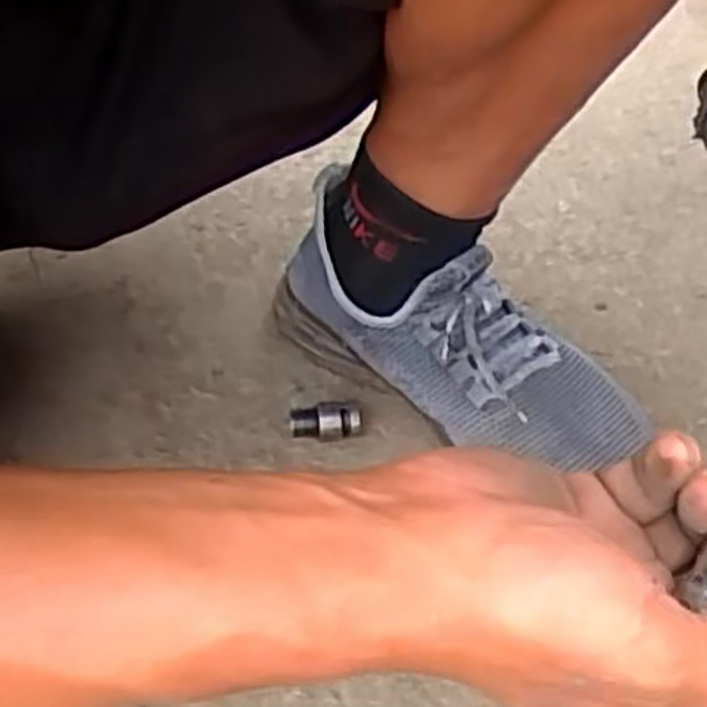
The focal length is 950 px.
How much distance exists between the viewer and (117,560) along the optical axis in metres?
0.24

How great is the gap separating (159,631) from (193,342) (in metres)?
0.39

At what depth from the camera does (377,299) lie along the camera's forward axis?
50.6cm

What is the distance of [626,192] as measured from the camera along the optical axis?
2.436ft

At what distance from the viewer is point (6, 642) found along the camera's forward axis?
0.744ft

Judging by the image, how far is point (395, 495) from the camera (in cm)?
25.6

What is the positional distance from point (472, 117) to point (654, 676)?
0.828ft

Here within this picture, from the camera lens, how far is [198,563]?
0.780 ft

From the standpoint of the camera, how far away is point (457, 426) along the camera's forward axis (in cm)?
49.7

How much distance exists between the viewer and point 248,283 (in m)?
0.65

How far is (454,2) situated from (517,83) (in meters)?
0.07

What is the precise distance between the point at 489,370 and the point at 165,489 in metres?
0.26

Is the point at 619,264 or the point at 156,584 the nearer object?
the point at 156,584

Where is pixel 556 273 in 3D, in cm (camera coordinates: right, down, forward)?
(14.2, -5.5, 66.5)

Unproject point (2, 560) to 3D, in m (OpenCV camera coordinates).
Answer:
(-0.086, 0.051, 0.233)

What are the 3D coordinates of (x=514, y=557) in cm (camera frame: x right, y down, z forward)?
(4.0, 5.1, 23.2)

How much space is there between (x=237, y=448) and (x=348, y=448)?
0.205 ft

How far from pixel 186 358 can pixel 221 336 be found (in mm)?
30

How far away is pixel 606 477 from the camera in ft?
0.97
